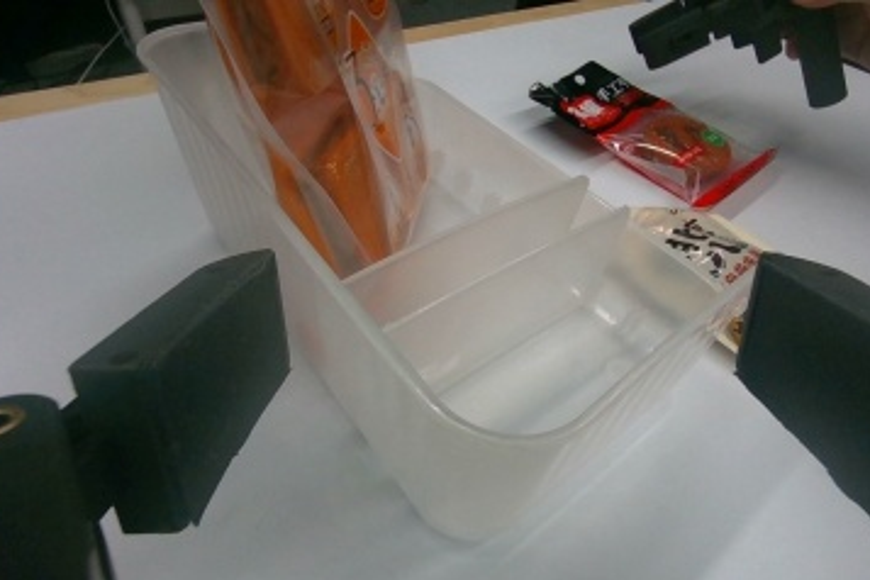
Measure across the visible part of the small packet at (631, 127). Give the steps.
True size: about 15.3 cm
Edges: (539, 83), (743, 182)
Apparent size = sqrt((743 - 539)^2 + (182 - 83)^2) = 227 px
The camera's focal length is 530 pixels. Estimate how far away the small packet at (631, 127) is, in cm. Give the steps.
Depth = focal length * true size / apparent size = 530 * 15.3 / 227 = 35.7 cm
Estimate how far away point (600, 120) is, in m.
0.37
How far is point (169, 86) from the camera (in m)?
0.19
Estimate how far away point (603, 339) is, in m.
0.25
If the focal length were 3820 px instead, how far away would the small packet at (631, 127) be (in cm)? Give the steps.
Depth = focal length * true size / apparent size = 3820 * 15.3 / 227 = 257.5 cm
